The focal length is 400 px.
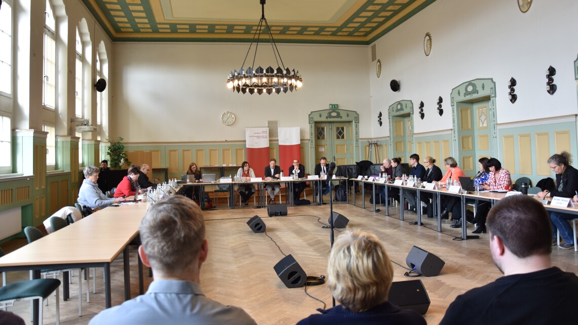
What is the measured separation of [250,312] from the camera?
3.32 meters

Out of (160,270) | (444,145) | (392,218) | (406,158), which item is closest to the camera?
(160,270)

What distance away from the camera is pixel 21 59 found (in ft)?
21.0

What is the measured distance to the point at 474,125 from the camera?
888 centimetres

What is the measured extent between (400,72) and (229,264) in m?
8.60

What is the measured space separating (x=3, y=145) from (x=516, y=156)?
28.7 ft

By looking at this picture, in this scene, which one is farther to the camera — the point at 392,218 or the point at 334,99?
the point at 334,99

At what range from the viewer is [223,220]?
809cm

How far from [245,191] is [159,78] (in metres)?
4.76

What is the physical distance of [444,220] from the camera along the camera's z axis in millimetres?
7473

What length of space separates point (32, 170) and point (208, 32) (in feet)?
23.7

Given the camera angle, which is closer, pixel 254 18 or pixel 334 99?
pixel 254 18

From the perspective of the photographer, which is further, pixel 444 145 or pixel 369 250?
pixel 444 145

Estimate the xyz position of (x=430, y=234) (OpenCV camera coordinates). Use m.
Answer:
(2.21, 1.13, 6.21)

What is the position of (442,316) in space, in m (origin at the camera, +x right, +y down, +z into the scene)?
(1.22, 1.22, 3.16)

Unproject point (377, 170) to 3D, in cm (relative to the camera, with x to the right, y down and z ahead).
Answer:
(240, 21, 1075)

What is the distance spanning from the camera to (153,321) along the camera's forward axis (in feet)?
3.60

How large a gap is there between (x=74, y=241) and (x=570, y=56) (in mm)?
7225

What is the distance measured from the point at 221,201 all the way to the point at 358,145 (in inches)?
193

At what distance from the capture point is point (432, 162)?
7930mm

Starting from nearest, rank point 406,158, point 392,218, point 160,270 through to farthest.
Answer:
point 160,270
point 392,218
point 406,158

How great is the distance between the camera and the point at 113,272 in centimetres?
467

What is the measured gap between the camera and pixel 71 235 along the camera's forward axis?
11.0 ft
